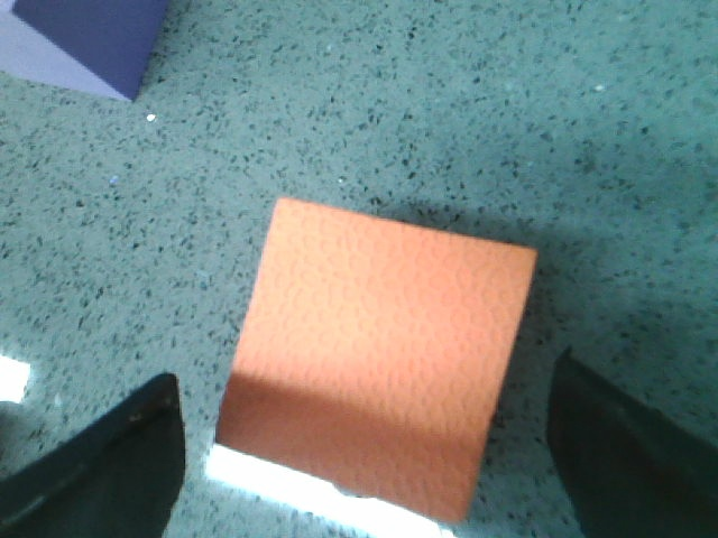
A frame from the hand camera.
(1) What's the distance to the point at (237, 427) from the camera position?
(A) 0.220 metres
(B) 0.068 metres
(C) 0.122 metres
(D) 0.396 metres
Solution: (C) 0.122 metres
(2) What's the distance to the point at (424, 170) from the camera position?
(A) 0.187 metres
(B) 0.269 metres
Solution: (A) 0.187 metres
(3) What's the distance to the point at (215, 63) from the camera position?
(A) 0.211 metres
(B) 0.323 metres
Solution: (A) 0.211 metres
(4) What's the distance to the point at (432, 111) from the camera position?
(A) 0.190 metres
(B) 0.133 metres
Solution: (A) 0.190 metres
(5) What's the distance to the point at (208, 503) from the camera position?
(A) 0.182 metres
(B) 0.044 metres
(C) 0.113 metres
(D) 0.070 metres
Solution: (A) 0.182 metres
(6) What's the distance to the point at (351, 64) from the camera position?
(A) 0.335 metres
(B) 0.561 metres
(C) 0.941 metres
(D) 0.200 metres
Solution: (D) 0.200 metres
